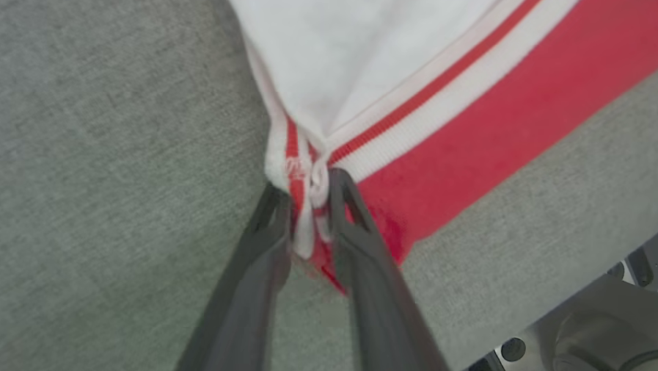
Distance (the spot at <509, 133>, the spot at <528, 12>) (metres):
0.04
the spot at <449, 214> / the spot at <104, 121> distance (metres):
0.10
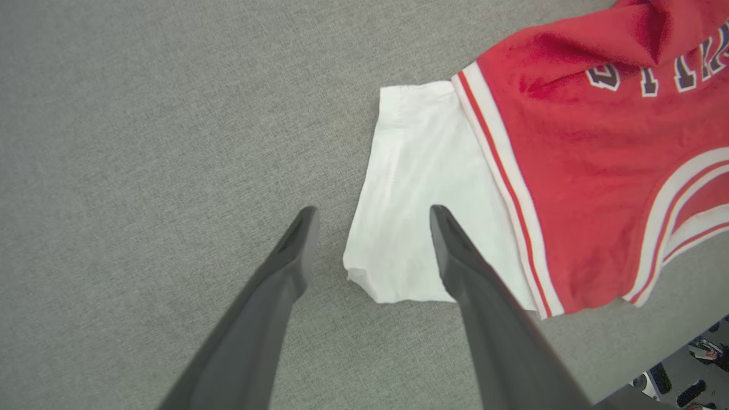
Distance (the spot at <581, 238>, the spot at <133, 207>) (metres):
0.27
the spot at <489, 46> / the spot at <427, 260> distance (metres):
0.14
